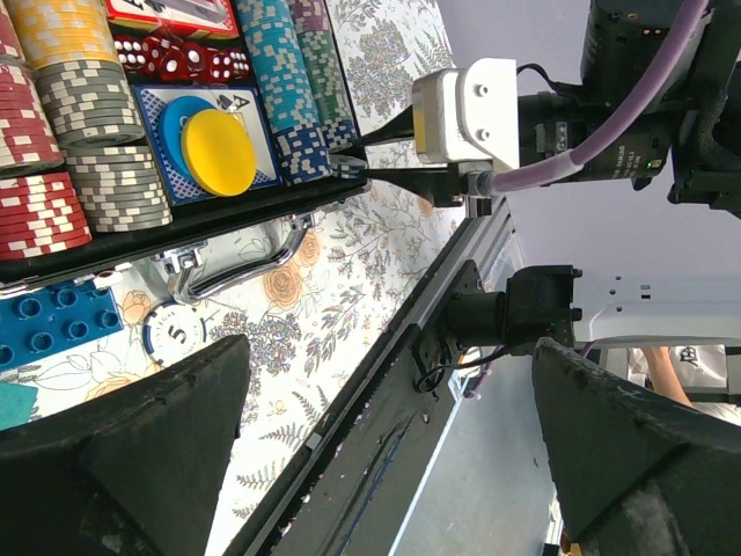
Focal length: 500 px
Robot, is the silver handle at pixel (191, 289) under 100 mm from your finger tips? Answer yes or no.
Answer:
No.
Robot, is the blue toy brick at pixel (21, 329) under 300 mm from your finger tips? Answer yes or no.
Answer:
Yes.
